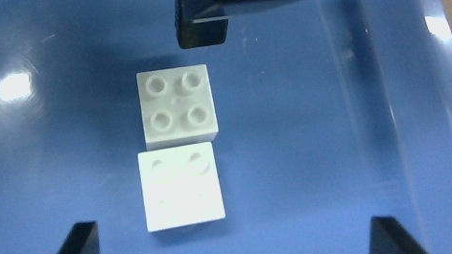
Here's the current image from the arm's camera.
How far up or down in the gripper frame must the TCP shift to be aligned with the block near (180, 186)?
Up 0.006 metres.
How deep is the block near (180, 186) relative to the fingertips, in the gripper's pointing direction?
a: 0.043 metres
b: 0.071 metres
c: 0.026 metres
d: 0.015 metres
c
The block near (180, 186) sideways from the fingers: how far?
Left 0.019 metres.
